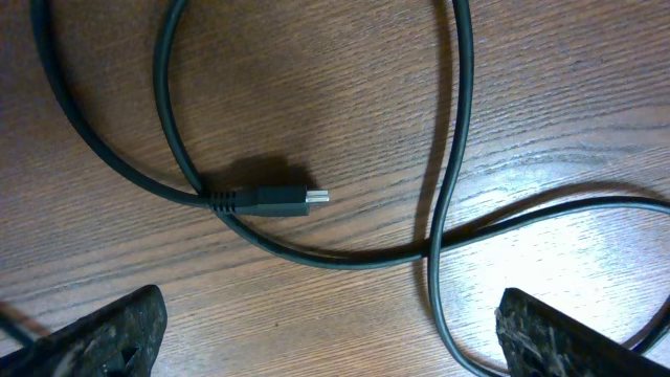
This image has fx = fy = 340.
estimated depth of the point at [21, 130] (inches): 5.9
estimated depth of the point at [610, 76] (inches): 5.8
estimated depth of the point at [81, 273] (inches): 6.9
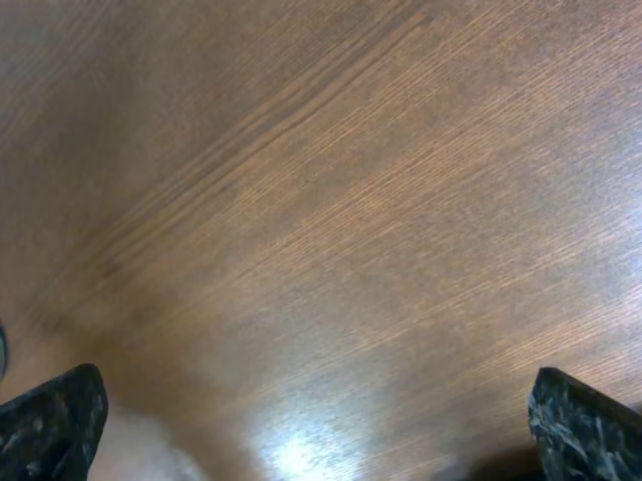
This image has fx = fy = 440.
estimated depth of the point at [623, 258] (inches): 11.1
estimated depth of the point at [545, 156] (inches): 11.1
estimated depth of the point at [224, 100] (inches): 13.5
